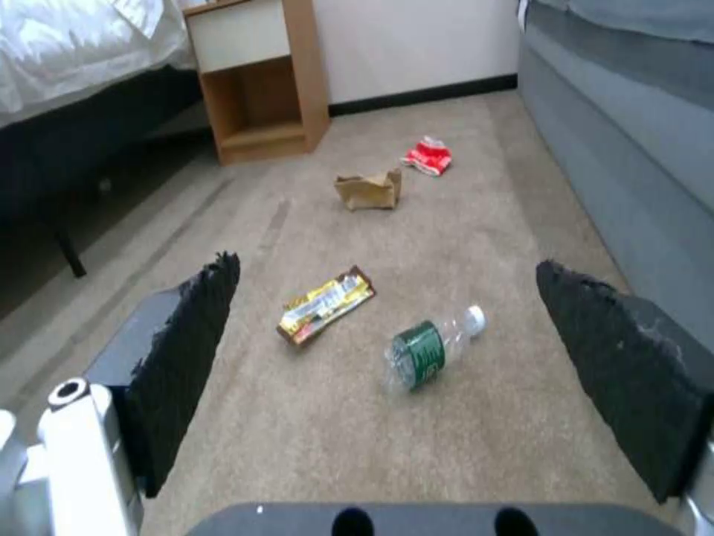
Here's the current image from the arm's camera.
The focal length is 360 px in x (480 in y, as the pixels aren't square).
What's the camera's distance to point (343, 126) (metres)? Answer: 1.605 metres
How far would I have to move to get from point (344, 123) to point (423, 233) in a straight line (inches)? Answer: 35.8 inches
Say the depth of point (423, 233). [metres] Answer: 0.850 metres
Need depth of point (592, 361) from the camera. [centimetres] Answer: 9.7 centimetres
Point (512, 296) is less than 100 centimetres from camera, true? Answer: yep
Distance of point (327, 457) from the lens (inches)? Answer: 19.1 inches
